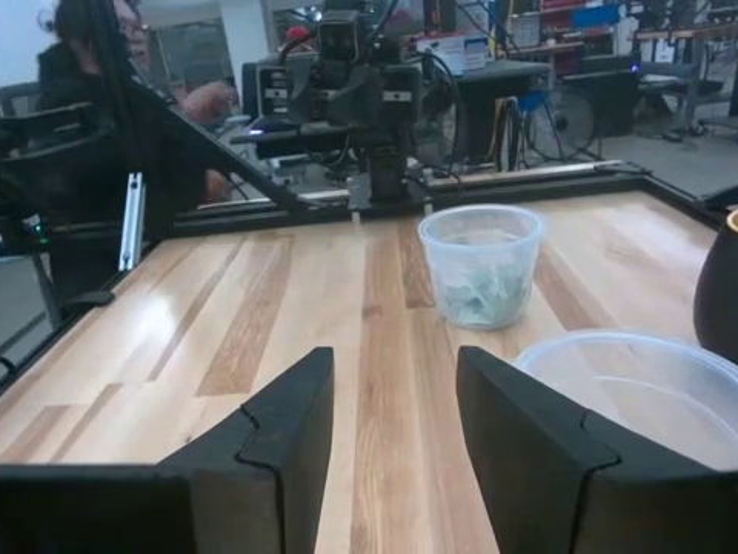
The spot at (621, 23) sits deeper in the scene than the spot at (666, 305), by three thousand four hundred forty millimetres.
Checking the spot at (102, 133) against the spot at (311, 388), the farther from the camera turns out to be the spot at (102, 133).
The real-world distance between the spot at (402, 156) and the spot at (621, 23) is approximately four thousand ninety-eight millimetres.
The range from the camera to the spot at (354, 347) is four hundred forty-three millimetres.
distance from the spot at (354, 347) to the spot at (102, 133) is roughly five hundred thirty-eight millimetres
Measured from the camera, the spot at (578, 143) sits behind the spot at (402, 156) by three thousand fifty-nine millimetres.
The actual distance between the spot at (311, 388) and the spot at (666, 305) is close to four hundred fifty-nine millimetres.
